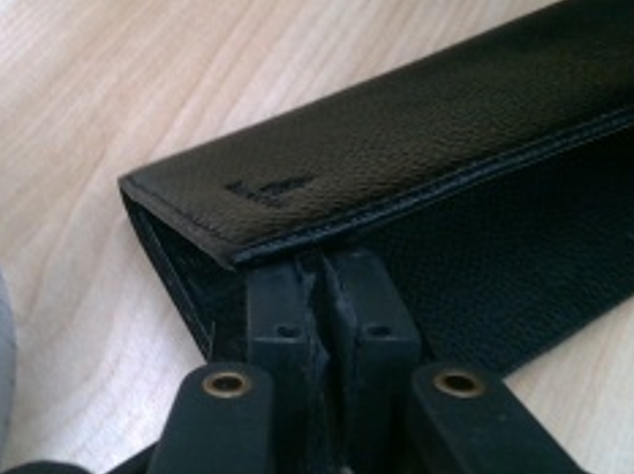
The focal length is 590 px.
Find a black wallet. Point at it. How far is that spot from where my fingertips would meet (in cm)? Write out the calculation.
Where the fingertips would meet: at (298, 295), depth ≈ 11.4 cm
Black wallet: at (534, 132), depth ≈ 11.5 cm
Forward = object depth - fingertip depth = 11.5 - 11.4 = 0.1 cm
Right of the fingertips ≈ 4.6 cm
Down from the fingertips ≈ -3.2 cm
Distance = sqrt(forward^2 + right^2 + down^2) = sqrt(0.1^2 + 4.6^2 + (-3.2)^2) = 5.6 cm
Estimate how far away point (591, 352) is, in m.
0.171
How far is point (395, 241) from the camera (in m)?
0.176
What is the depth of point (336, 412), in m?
0.083
